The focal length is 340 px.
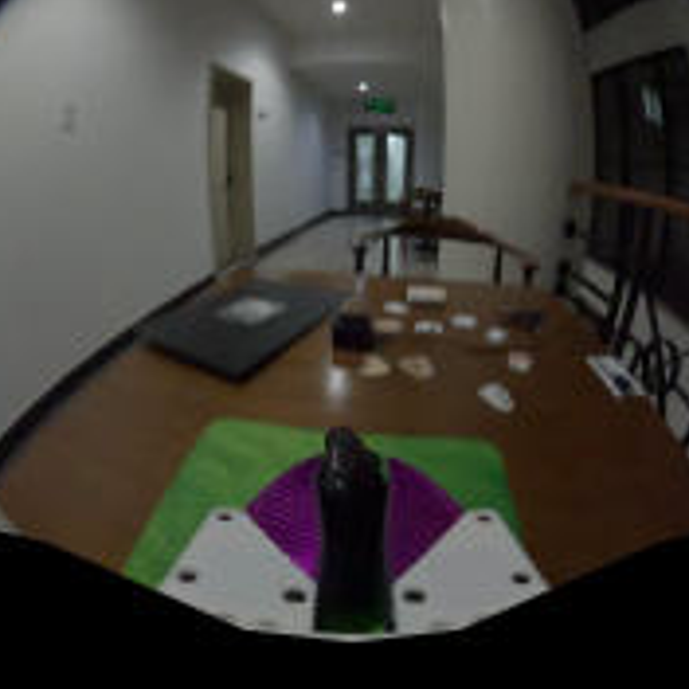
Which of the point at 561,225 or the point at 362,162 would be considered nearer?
the point at 561,225

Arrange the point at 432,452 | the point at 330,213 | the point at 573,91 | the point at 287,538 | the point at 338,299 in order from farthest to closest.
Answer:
the point at 330,213, the point at 573,91, the point at 338,299, the point at 432,452, the point at 287,538

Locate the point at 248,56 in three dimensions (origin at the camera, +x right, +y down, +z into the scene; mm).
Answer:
(-990, -2854, 2382)

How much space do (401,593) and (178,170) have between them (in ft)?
8.63

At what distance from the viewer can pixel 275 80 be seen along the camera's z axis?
3.12 meters

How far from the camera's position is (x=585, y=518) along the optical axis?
189 millimetres

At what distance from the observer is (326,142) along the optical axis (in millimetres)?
5606

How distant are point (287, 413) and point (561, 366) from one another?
0.35 metres

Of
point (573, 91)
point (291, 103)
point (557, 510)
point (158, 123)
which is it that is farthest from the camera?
point (291, 103)

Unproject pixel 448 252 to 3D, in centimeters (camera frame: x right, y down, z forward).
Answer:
(54.4, -48.1, 169.8)

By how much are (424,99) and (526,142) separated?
5.19 meters

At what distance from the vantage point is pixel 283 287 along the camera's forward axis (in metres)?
0.63

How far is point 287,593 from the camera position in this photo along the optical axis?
0.07m

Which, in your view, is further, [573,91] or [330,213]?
[330,213]

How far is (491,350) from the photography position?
0.43 meters

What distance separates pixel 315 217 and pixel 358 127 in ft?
6.73

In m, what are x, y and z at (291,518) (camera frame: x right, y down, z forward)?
(-0.017, 0.057, 0.101)

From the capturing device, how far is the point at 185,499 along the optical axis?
223 mm

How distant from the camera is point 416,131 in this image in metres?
5.33

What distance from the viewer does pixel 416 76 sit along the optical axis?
12.124 feet

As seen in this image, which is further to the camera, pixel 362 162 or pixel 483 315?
pixel 362 162

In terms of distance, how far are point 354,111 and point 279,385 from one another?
266.28 inches

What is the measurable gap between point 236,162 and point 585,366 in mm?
3642
